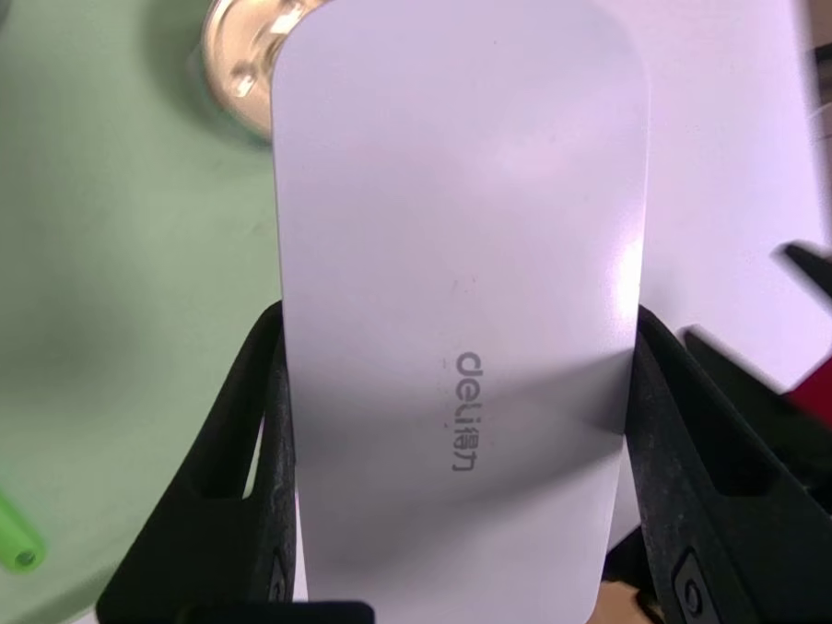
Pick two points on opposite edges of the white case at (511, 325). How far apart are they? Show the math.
Physical span ~ 5.9 cm
Edge pixels: (284, 325), (636, 325)
Apparent span = 636 - 284 = 352 px
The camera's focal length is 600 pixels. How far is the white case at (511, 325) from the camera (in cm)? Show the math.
Distance = focal length * physical span / apparent span = 600 * 5.9 / 352 = 10.1 cm
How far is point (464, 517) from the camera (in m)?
0.110
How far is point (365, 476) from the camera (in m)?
0.106
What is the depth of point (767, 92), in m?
0.470
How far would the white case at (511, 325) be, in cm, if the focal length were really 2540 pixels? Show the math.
Distance = focal length * physical span / apparent span = 2540 * 5.9 / 352 = 42.6 cm
